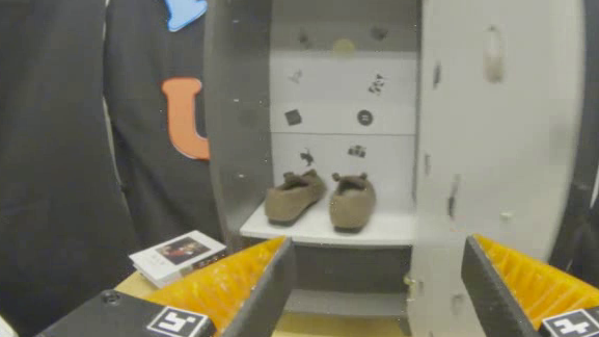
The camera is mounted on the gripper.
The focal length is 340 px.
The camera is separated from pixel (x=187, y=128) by 134 cm.
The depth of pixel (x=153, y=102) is 134 cm.
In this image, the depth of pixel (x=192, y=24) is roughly 122 cm.
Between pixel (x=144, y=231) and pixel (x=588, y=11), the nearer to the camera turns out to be pixel (x=588, y=11).
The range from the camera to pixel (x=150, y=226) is 156 cm.
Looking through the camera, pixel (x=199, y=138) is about 134 cm away.
